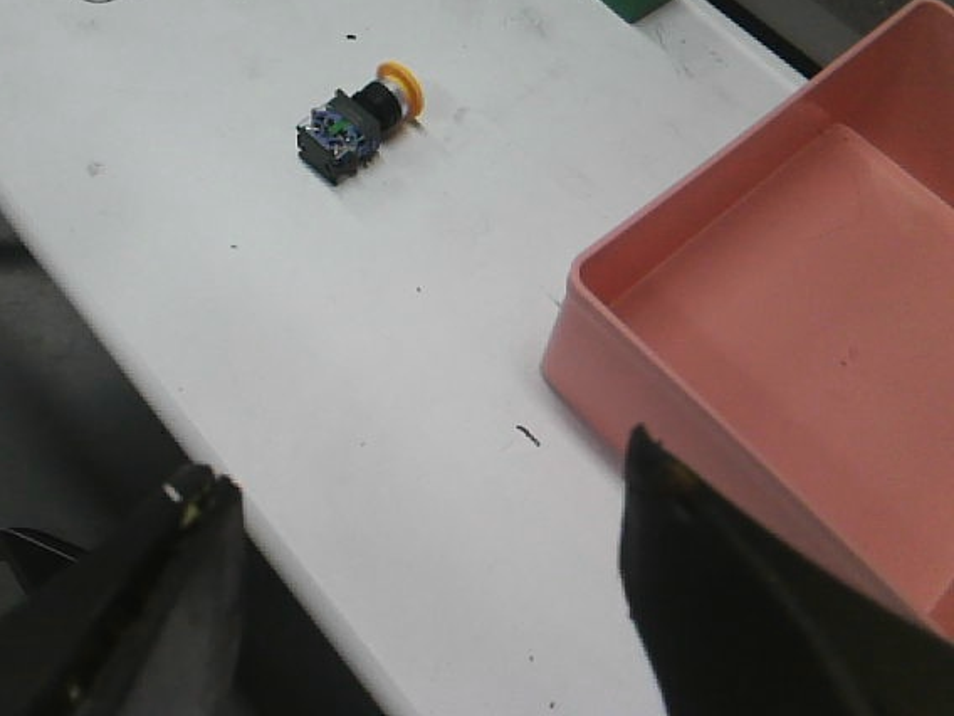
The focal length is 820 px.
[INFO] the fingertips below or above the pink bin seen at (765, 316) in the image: below
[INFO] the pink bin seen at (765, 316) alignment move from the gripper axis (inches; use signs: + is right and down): [7.7, 4.2]
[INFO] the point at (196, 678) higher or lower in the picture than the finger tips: lower
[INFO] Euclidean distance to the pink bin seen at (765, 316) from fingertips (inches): 16.1
